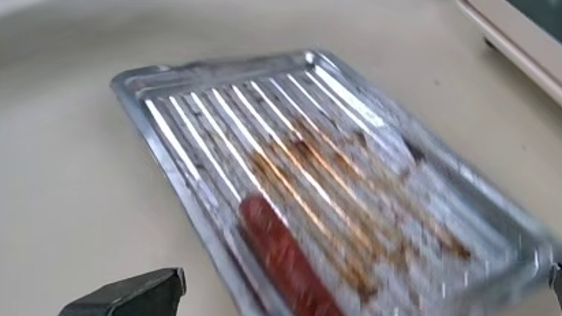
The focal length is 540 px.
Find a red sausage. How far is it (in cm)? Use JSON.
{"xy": [276, 247], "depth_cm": 20.9}
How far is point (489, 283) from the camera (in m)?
0.224
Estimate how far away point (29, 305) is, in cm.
20.9
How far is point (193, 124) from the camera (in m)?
0.282
